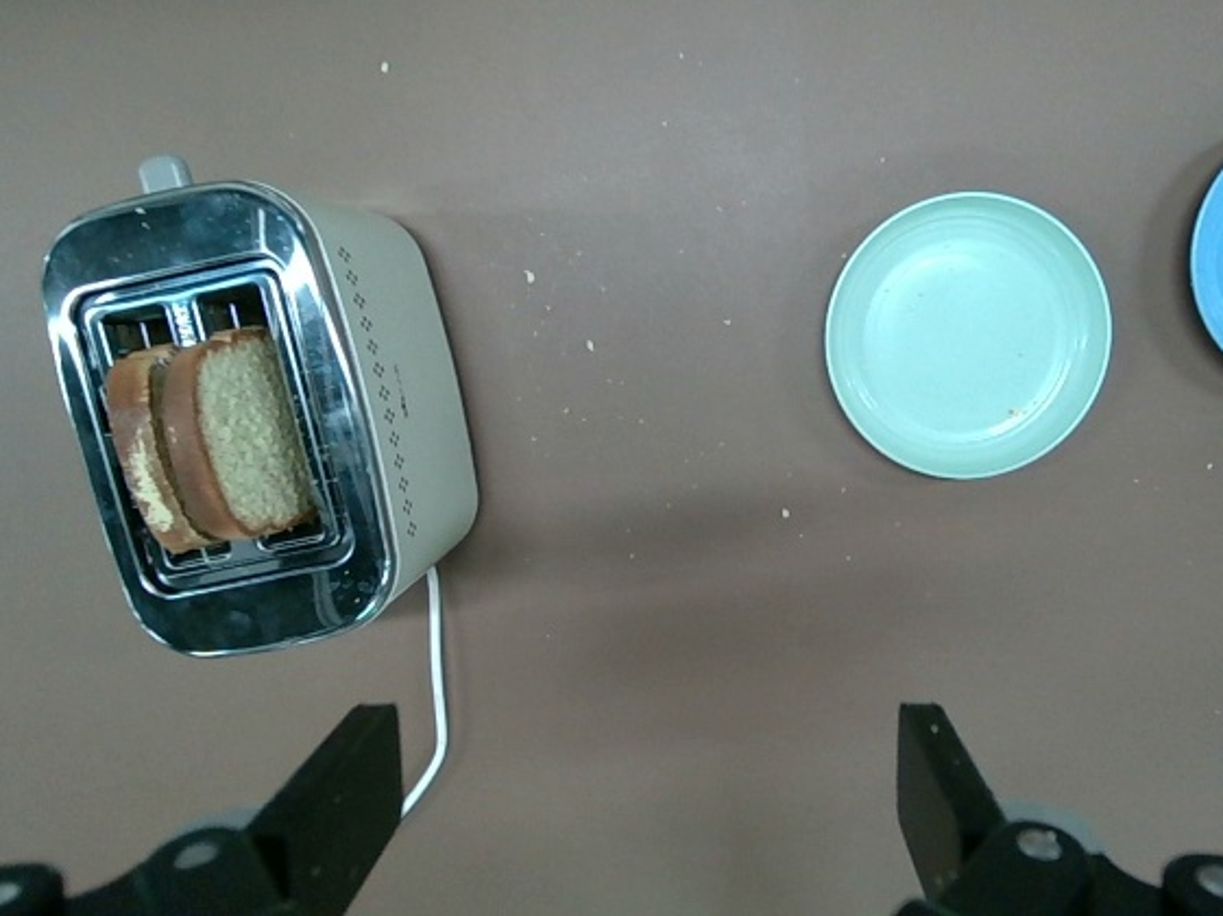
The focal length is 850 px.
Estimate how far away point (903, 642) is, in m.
0.64
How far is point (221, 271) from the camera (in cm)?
43.3
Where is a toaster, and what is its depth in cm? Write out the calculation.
Position in the image: (182, 262)
Edge pixels: (200, 184), (336, 633)
Apparent span = √((336 - 200)² + (633 - 184)²) = 469 px
True span ≈ 24.5 cm
Distance = focal length · true span / apparent span = 850 · 24.5 / 469 = 44.4 cm
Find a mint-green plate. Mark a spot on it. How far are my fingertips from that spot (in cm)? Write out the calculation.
Where the fingertips would meet: pixel (651, 721), depth ≈ 16.4 cm
Mint-green plate: pixel (966, 336), depth ≈ 60.2 cm
Ahead = object depth - fingertip depth = 60.2 - 16.4 = 43.8 cm
Right of the fingertips ≈ 19.7 cm
Down from the fingertips ≈ -10.9 cm
Total distance = √(ahead² + right² + down²) = √(43.8² + 19.7² + (-10.9)²) = 49.2 cm
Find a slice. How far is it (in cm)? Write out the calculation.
Position in the image: (234, 446)
Edge pixels: (206, 340), (257, 534)
Apparent span = √((257 - 206)² + (534 - 340)²) = 201 px
True span ≈ 10.0 cm
Distance = focal length · true span / apparent span = 850 · 10.0 / 201 = 42.3 cm
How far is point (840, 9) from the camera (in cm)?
58.4
